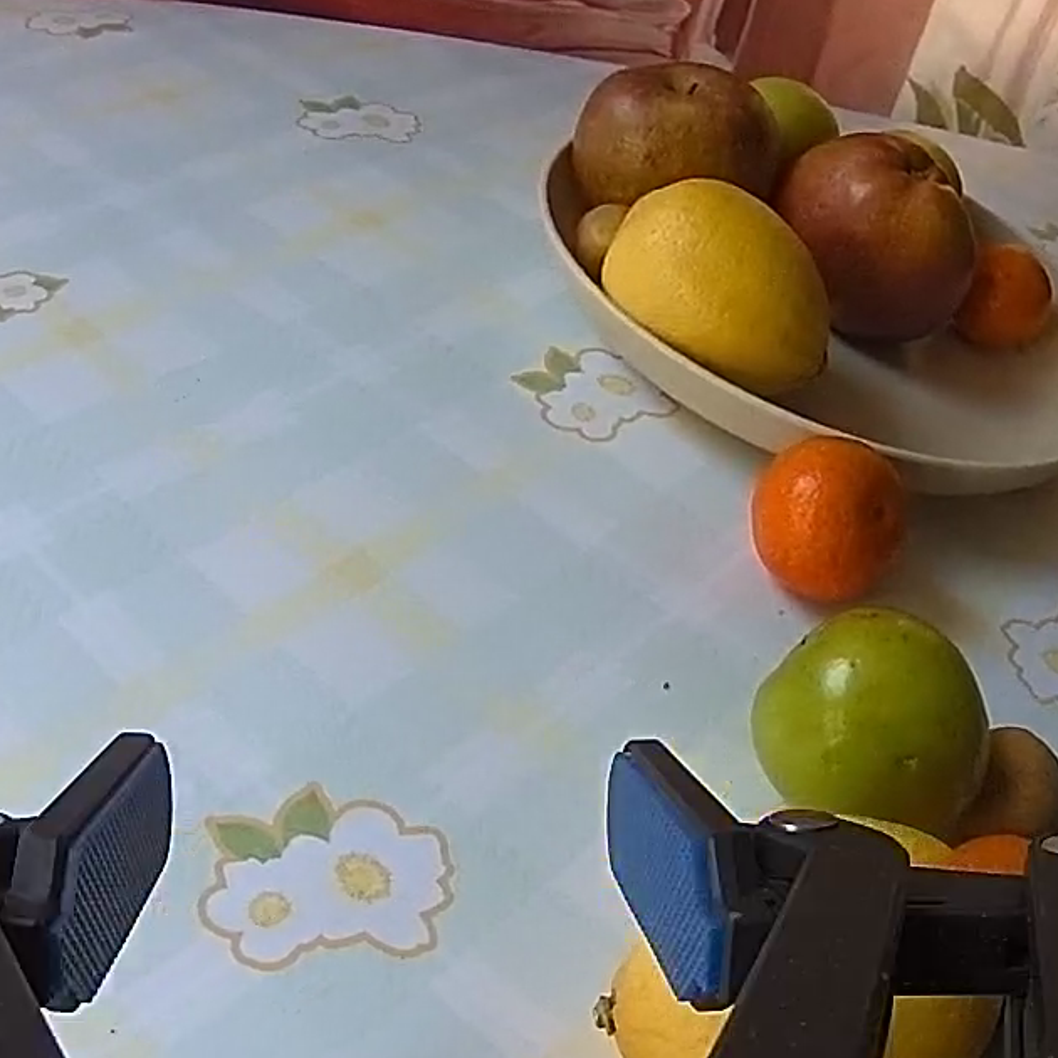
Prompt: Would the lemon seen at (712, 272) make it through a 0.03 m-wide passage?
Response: no

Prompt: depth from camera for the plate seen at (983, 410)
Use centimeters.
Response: 35.7 cm

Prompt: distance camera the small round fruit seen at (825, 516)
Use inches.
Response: 10.6 in

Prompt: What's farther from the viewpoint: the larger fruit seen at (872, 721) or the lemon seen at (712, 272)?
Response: the lemon

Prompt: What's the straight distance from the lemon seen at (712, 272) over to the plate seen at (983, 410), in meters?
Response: 0.120 m

